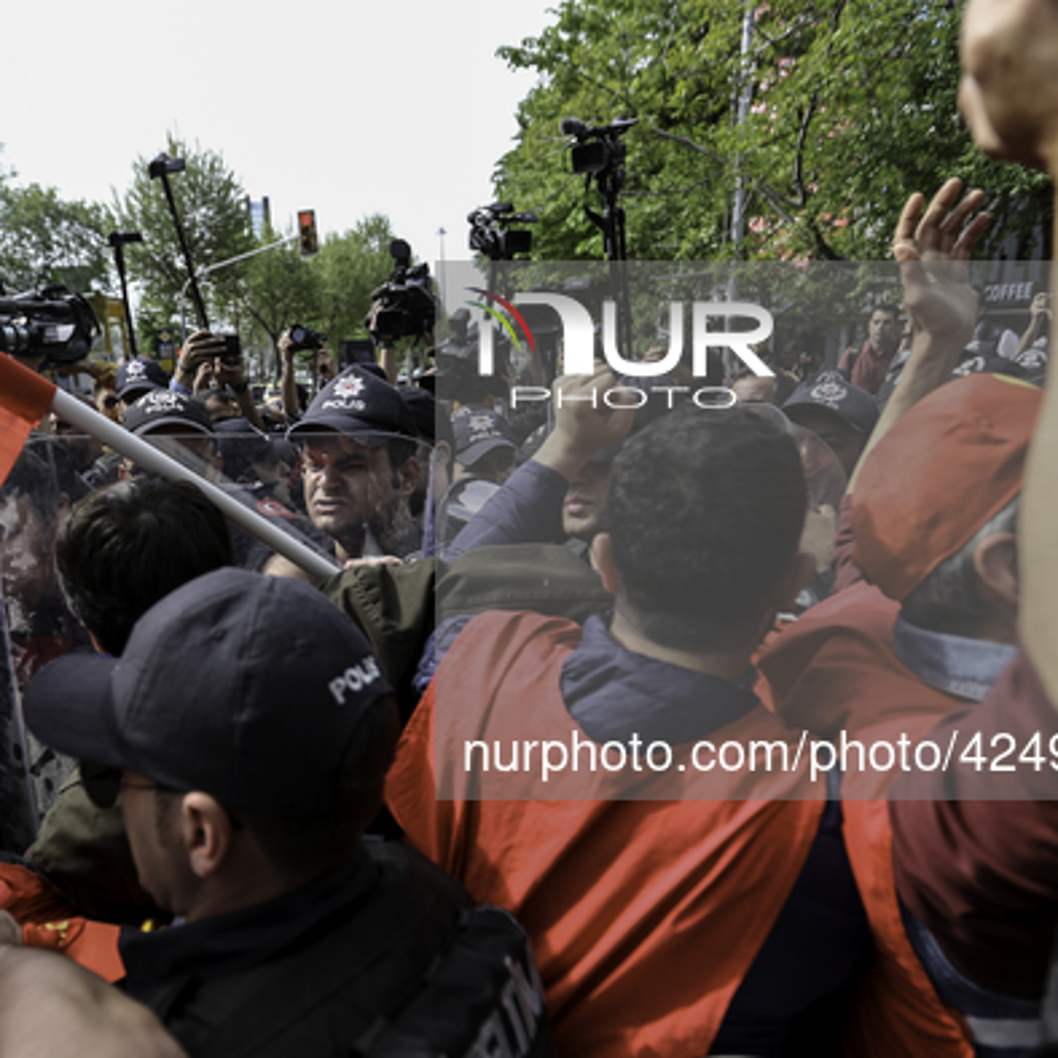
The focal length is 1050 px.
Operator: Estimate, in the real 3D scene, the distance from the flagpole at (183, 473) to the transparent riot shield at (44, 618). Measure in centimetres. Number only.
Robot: 48.7
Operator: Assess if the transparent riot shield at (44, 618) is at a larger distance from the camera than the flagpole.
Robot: yes
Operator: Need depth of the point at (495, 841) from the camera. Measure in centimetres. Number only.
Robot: 100.9
